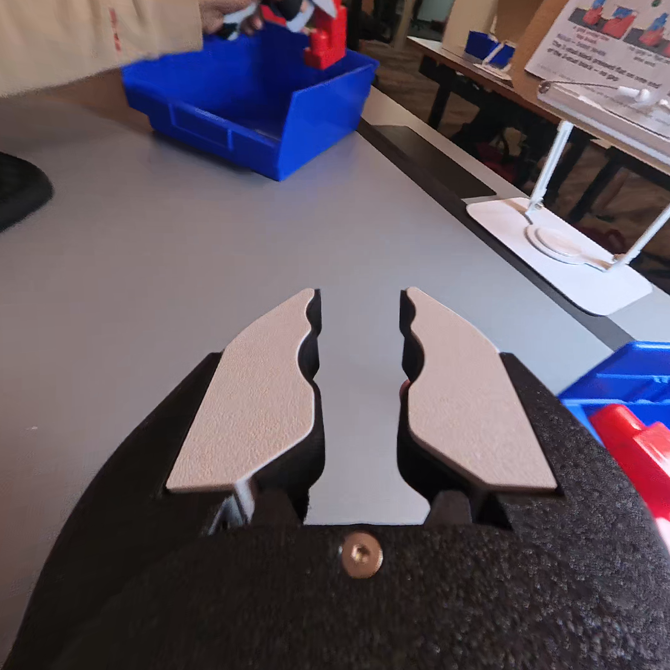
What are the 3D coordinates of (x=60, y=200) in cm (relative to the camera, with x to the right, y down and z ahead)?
(-24.8, -12.6, 32.8)

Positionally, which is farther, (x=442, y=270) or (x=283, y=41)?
(x=283, y=41)

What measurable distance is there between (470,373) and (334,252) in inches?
11.19

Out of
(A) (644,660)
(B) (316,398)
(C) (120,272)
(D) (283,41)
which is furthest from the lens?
(D) (283,41)

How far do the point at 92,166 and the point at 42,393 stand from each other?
0.272 meters

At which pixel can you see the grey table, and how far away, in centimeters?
(218, 259), 31.4 centimeters

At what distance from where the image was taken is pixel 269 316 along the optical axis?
0.111m

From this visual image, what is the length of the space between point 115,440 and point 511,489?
214 mm

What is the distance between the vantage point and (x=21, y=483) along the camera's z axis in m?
0.189

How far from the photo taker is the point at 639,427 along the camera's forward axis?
0.190 meters

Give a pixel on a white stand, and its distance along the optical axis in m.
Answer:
(564, 246), 0.425 m

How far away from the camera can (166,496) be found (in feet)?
0.215

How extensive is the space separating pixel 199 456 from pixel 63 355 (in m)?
0.219

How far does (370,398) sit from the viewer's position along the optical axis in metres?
0.250

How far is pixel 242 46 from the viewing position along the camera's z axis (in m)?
0.521

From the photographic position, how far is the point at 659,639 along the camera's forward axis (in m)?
0.044

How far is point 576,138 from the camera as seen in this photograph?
152.7 cm

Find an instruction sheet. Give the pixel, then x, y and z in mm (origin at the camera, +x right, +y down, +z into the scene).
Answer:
[661, 16], at (298, -291, 271)

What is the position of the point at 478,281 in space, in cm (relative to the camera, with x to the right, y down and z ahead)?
(16.0, -6.1, 36.2)
